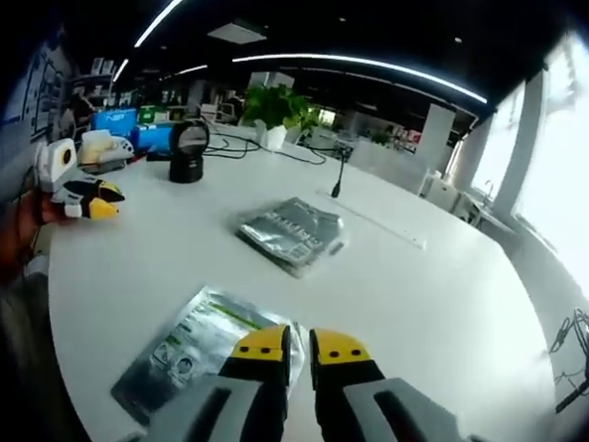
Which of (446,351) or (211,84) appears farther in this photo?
(211,84)

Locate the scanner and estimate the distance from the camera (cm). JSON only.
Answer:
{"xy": [186, 150], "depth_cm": 38.1}

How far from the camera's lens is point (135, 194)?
0.32 meters

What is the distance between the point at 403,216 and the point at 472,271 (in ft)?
0.85

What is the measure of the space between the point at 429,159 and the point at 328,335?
525.8 centimetres

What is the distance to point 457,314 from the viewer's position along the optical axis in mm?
225

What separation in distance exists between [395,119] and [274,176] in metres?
5.02

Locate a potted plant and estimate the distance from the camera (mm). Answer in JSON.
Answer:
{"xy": [281, 109], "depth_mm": 798}

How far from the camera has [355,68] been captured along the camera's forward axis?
11.465 ft

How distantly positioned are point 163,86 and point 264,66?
9.819 ft

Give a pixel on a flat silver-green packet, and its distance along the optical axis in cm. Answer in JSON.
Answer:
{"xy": [192, 344], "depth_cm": 13.8}

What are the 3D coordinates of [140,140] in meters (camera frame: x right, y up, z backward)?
(-0.530, 0.275, -0.538)

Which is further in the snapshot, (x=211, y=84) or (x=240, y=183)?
(x=211, y=84)

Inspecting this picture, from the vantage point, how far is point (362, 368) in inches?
2.47

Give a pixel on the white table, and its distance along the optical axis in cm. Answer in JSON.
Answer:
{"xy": [425, 299], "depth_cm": 25.0}

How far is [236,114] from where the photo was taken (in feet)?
11.68

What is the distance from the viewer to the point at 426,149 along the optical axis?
4000 mm

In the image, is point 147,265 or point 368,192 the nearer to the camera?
point 147,265

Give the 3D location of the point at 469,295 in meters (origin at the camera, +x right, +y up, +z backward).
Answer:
(0.320, -0.137, -0.270)

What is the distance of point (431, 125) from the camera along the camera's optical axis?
3.73 meters

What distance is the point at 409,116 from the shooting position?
13.270 ft
